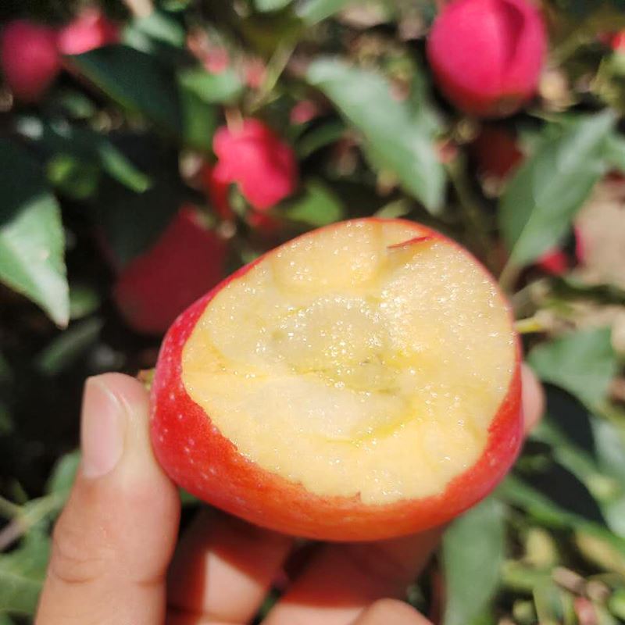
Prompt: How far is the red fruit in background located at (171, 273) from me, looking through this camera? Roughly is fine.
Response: About 42 cm.

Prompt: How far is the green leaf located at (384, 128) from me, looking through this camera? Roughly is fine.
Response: About 40 cm.

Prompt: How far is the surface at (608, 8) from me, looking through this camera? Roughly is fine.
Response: About 42 cm.

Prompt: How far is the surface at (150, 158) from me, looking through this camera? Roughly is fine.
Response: About 40 cm.

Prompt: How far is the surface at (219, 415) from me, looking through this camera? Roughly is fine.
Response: About 32 cm.

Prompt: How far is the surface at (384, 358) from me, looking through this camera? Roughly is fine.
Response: About 34 cm.

